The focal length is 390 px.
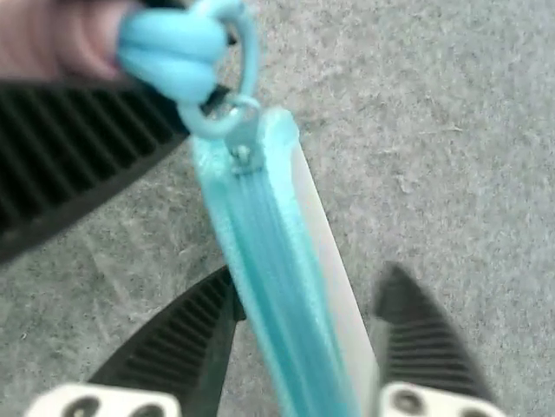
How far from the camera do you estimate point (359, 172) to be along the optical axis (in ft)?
0.80

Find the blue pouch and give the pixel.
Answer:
[261, 235]

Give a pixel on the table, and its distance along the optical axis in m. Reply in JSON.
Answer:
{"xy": [451, 130], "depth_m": 0.274}

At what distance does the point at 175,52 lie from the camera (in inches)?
2.35

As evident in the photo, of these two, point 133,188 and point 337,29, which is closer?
point 133,188

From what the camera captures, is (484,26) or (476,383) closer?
(476,383)

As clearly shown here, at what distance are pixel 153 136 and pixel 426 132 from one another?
23.6 cm

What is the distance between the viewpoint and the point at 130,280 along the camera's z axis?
7.63 inches

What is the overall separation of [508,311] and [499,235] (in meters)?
0.06

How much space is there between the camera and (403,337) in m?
0.09

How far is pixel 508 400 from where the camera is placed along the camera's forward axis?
0.30m

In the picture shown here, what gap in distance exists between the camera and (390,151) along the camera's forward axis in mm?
254

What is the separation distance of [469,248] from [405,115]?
107 mm

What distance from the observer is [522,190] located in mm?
302

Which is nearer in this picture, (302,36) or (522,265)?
(302,36)

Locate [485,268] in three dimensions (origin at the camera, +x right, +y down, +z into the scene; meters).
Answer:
(0.146, 0.043, 0.287)

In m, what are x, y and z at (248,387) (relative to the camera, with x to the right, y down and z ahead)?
(-0.021, 0.099, 0.218)

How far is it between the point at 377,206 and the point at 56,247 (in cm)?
17.9

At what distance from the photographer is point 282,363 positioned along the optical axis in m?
0.12
